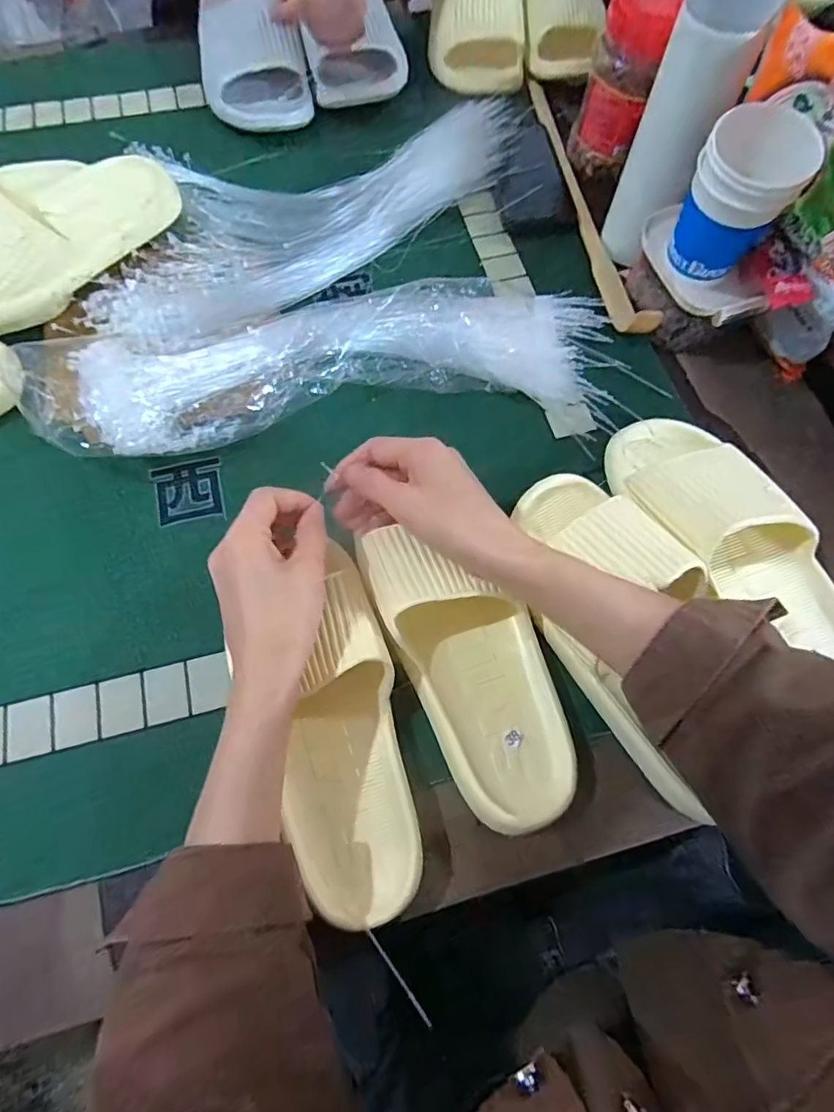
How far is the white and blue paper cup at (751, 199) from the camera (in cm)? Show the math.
Endpoints: (803, 113), (673, 267)
True span ~ 14.8 cm
Apparent span = sqrt((803 - 673)**2 + (267 - 113)**2) = 202 px
Focal length ~ 530 px
Depth = focal length * true span / apparent span = 530 * 14.8 / 202 = 38.8 cm
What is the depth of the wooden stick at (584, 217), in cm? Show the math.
Endpoints: (526, 83), (656, 330)
True span ~ 28.3 cm
Apparent span = sqrt((656 - 526)**2 + (330 - 83)**2) = 279 px
Depth = focal length * true span / apparent span = 530 * 28.3 / 279 = 53.8 cm
